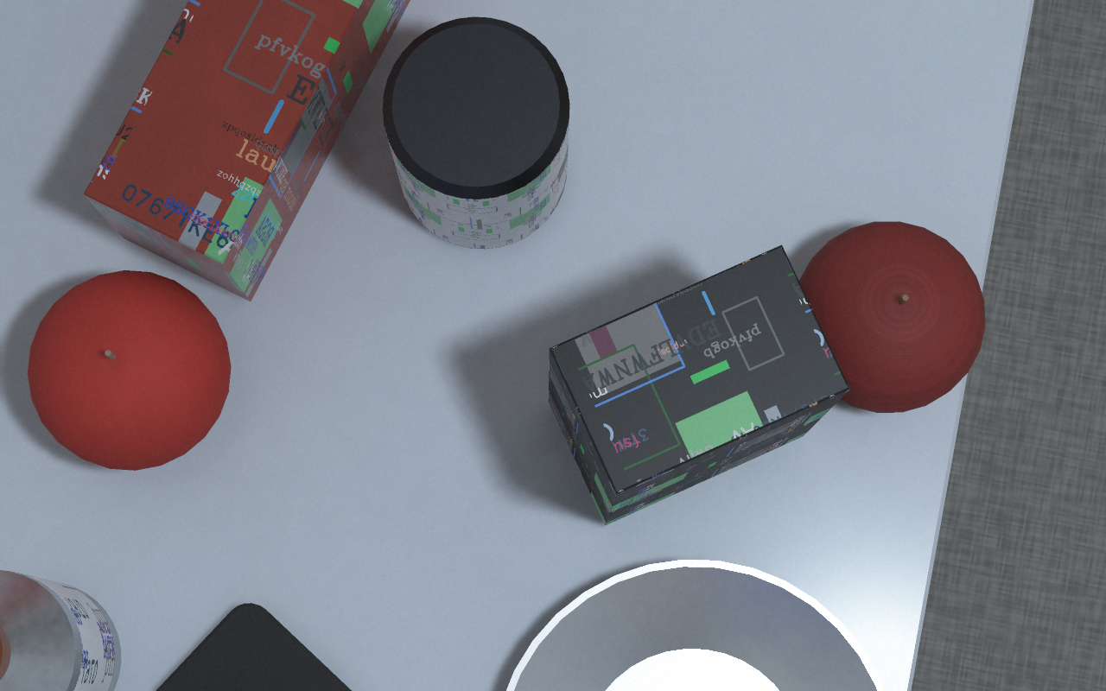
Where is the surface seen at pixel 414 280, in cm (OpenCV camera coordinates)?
(-6.1, -2.8, 100.8)

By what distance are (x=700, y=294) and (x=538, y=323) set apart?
168mm

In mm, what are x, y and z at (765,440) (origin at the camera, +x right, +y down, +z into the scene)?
(84, 37, 910)

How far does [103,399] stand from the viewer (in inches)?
36.39

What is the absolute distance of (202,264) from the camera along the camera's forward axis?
0.96 metres

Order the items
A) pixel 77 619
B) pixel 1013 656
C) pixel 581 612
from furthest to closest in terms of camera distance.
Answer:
pixel 1013 656 → pixel 581 612 → pixel 77 619

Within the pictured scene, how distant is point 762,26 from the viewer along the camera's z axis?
3.364 ft

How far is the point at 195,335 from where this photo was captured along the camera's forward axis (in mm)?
939

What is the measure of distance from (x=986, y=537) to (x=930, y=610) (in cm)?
6.6

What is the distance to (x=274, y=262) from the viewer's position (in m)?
1.01

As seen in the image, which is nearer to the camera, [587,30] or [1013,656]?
[587,30]

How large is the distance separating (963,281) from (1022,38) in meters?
0.14

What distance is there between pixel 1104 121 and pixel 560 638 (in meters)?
0.89

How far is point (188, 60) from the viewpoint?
92.9 centimetres

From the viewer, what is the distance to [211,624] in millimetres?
985

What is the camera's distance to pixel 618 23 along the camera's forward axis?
1025mm

